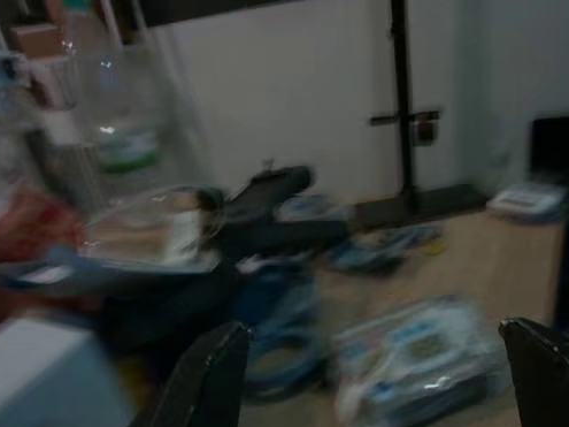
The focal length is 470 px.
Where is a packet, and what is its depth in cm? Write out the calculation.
Pixel: (414, 363)
Edges: (388, 313), (432, 419)
Span in pixels = sqrt((432 - 388)^2 + (419 - 313)^2) = 115 px
Physical span ≈ 7.1 cm
Distance = focal length * physical span / span in pixels = 470 * 7.1 / 115 = 29.0 cm
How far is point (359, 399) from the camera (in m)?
0.272
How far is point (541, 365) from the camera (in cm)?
8.9
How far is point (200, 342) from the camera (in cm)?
9.3
